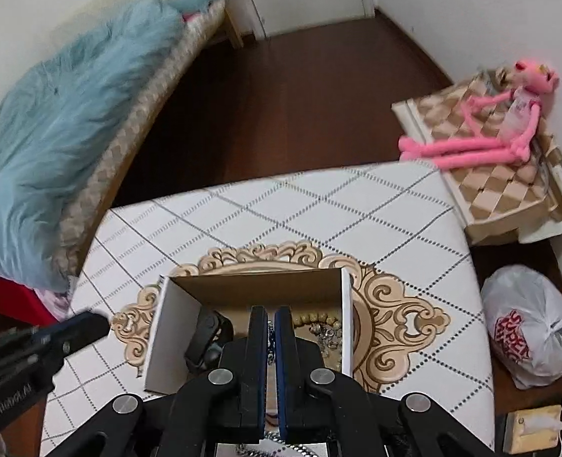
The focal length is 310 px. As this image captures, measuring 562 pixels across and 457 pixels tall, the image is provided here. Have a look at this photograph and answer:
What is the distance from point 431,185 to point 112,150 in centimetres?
73.9

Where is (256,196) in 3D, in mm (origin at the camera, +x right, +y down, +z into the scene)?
(-35, -44, 430)

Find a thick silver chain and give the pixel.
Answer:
(286, 451)

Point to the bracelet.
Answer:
[324, 333]

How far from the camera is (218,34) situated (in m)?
2.021

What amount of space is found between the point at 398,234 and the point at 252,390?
11.71 inches

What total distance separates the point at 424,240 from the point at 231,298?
0.734 ft

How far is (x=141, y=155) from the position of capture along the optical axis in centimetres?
149.1

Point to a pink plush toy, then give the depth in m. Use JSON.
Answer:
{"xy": [486, 136], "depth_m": 0.644}

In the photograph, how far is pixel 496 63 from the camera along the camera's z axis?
2.154 feet

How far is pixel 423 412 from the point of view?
0.061 metres

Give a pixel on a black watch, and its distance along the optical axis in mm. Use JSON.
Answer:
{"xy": [206, 337], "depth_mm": 268}

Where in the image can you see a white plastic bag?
[531,326]

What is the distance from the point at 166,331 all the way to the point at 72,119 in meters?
0.657

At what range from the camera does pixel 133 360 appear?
33.0 cm

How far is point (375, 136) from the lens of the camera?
1.105m

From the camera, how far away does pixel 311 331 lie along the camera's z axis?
0.294 m

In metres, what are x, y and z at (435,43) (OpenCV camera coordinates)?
(0.714, -0.851, 1.099)

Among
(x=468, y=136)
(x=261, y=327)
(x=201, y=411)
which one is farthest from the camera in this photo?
(x=468, y=136)

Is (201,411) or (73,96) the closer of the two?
(201,411)

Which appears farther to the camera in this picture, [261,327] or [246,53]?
[246,53]

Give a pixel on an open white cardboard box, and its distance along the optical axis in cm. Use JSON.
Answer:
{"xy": [165, 337], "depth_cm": 27.8}

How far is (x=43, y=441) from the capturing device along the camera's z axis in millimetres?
273
